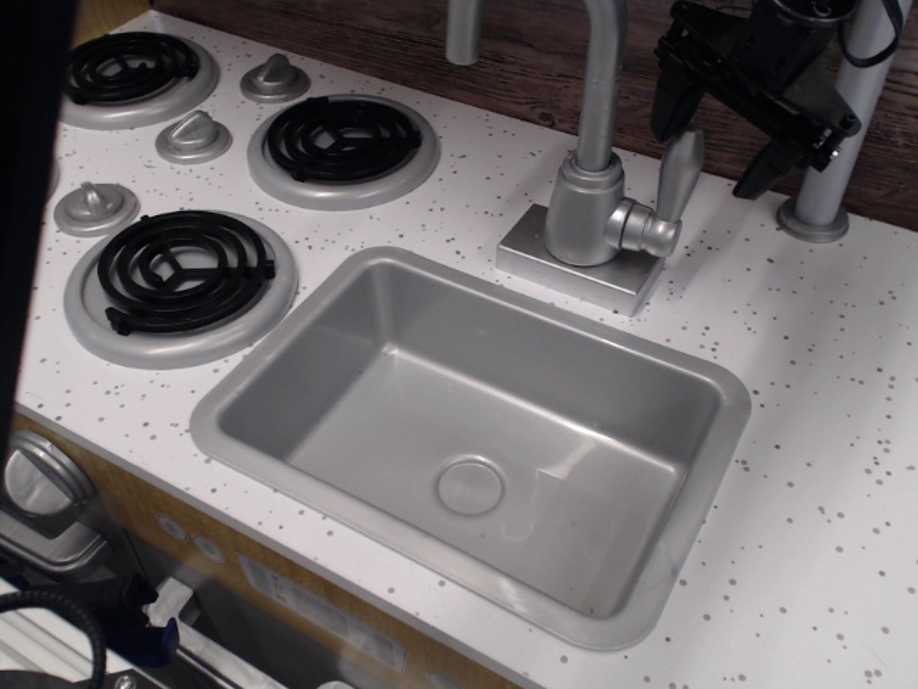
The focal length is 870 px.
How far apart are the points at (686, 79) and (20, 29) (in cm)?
35.3
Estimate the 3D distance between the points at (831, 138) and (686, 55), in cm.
7.8
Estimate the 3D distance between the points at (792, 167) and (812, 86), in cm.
3.7
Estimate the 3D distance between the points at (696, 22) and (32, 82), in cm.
35.0
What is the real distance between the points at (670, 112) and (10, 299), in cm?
36.6
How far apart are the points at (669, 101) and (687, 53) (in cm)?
2.6
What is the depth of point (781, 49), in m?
0.378
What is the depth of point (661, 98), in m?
0.440
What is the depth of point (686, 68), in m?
0.421
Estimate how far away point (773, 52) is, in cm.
38.2
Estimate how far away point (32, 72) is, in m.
0.128
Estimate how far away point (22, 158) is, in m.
0.134
